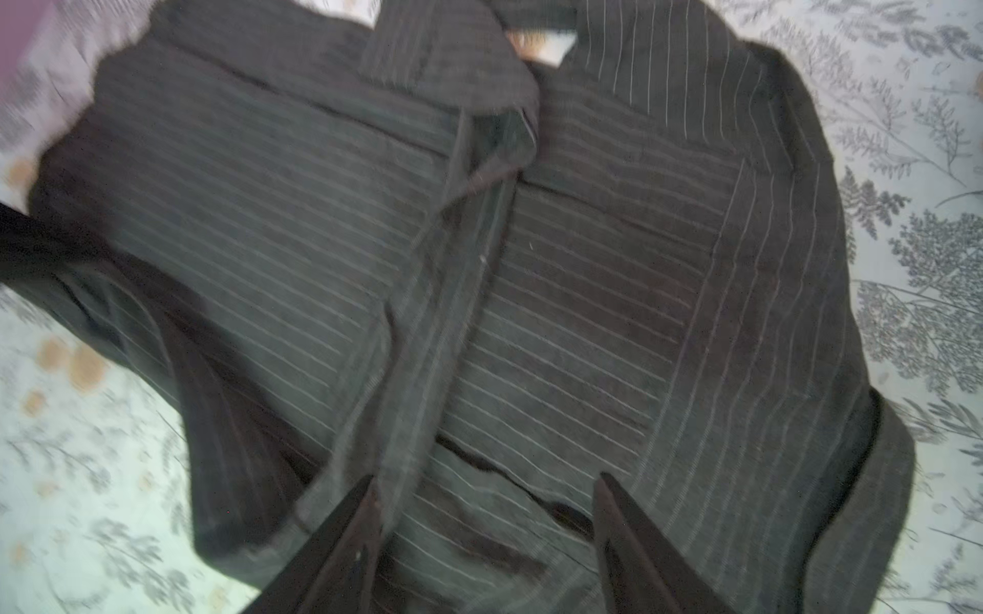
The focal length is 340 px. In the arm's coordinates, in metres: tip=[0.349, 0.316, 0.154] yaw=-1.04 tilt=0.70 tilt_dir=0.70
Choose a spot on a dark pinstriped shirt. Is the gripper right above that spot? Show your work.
Dark pinstriped shirt: pixel (425, 239)
Going straight down, the gripper lands at: (510, 428)
Gap right in the image ≈ -0.059 m
Gap up in the image ≈ 0.124 m
Image right, in the arm's axes = (cos(yaw), sin(yaw)) = (cos(-1.04), sin(-1.04)) = (0.506, -0.862)
Image up, in the arm's axes = (-sin(yaw), cos(yaw)) = (0.862, 0.506)
Move = gap right × image right + gap up × image up = -0.059 × (0.506, -0.862) + 0.124 × (0.862, 0.506) = (0.077, 0.114) m
New position = tip + move = (0.349, 0.316) + (0.077, 0.114) = (0.426, 0.430) m
Distance to move = √(0.077² + 0.114²) = 0.138 m
Lined up (within 0.02 m)? 0.138 ≥ 0.02, so no
